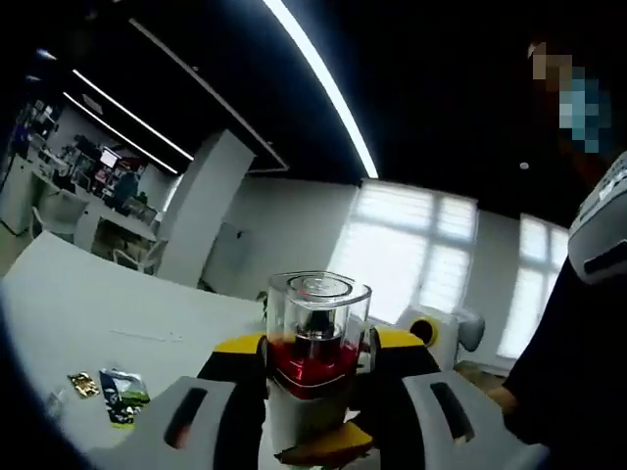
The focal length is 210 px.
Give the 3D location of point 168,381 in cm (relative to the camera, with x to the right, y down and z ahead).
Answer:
(-36.8, 35.8, 31.1)

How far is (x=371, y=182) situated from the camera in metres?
2.993

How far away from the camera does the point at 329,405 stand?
0.077 metres

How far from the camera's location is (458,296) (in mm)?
1973

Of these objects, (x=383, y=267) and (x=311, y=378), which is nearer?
(x=311, y=378)

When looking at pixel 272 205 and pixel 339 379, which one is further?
pixel 272 205

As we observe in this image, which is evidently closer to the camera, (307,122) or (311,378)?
(311,378)

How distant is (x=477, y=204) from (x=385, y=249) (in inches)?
58.52

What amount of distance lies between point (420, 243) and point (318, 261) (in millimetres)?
1393

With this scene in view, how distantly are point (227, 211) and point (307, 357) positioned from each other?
4.389m

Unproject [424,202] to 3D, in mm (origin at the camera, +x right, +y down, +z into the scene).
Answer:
(1454, -455, 2554)

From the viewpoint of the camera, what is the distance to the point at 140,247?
2208mm

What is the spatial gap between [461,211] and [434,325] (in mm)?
2831

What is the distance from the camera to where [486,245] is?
1.974 metres

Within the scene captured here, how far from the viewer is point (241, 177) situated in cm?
318.2

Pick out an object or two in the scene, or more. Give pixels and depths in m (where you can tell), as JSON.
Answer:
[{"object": "white table", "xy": [118, 333]}, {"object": "red collar", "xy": [313, 357], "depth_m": 0.078}, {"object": "clear cap", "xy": [318, 304]}]

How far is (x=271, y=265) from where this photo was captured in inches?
123.17

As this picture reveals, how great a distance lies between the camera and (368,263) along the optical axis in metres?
2.597
